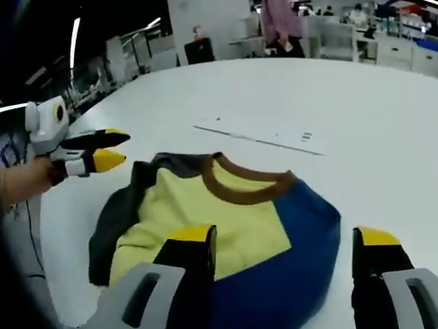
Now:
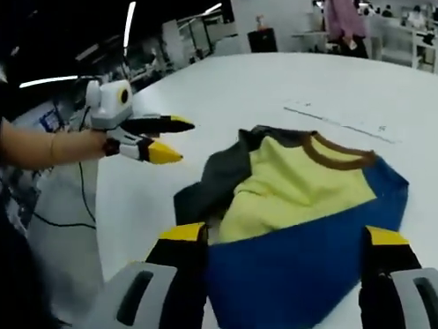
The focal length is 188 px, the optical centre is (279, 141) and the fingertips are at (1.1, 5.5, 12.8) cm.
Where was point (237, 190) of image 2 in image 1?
[118, 244]
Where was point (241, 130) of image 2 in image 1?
[136, 163]
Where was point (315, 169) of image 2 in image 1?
[214, 206]
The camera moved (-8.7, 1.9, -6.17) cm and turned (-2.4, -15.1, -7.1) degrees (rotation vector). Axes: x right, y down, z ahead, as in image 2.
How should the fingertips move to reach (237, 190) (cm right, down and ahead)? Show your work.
In image 1: (118, 244)
Lens distortion: too large to triangulate
Depth by eye ≈ 21.9 cm
Right of the camera ≈ -5.1 cm
Down from the camera ≈ 5.9 cm
Offset = (right, down, depth) - fingertips = (-5.1, 5.9, 21.9) - (1.1, 5.5, 12.8) = (-6.2, 0.4, 9.1) cm
Would the fingertips close on that exact spot? no
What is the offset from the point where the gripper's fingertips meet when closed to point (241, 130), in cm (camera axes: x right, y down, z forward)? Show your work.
In image 1: (136, 163)
Lens distortion: too large to triangulate
Depth by eye ≈ 34.4 cm
Right of the camera = (x - centre x) * depth / focal length = (241 - 279) * 34.4 / 188 = -7.0 cm
Down from the camera = (y - centre y) * depth / focal length = (130 - 141) * 34.4 / 188 = -2.0 cm
Offset = (right, down, depth) - fingertips = (-7.0, -2.0, 34.4) - (1.1, 5.5, 12.8) = (-8.1, -7.5, 21.6) cm
Would the fingertips close on that exact spot? no
